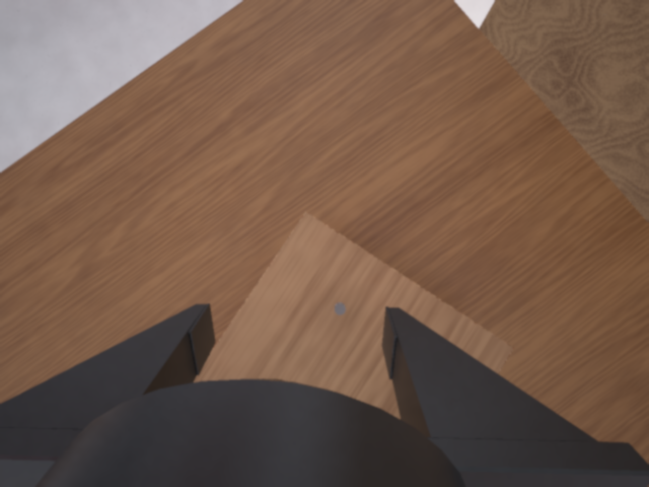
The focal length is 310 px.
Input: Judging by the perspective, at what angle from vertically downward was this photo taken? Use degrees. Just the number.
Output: 6
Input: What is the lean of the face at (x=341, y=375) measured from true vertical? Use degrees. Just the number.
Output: 90
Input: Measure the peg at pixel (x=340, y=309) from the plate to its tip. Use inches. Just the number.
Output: 0.3
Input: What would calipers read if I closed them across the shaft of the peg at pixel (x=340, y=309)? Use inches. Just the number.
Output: 0.2
